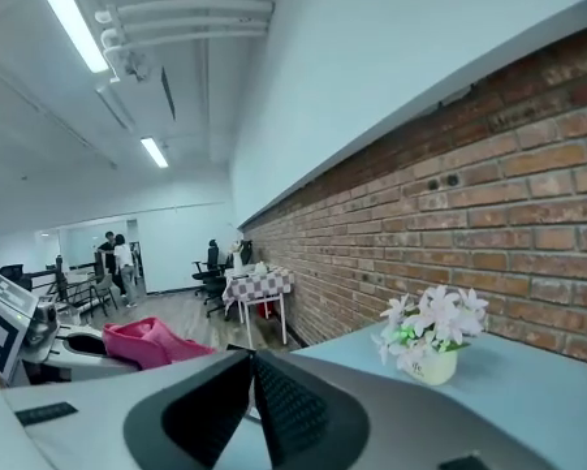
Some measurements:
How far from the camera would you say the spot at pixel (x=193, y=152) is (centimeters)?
359.9cm
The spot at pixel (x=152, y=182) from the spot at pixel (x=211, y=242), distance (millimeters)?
1928mm
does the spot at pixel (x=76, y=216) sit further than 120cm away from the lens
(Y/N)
Y
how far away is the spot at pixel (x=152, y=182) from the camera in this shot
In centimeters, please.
356.7cm
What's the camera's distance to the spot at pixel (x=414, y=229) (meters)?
0.681m
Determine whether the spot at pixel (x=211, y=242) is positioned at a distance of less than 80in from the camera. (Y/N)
N
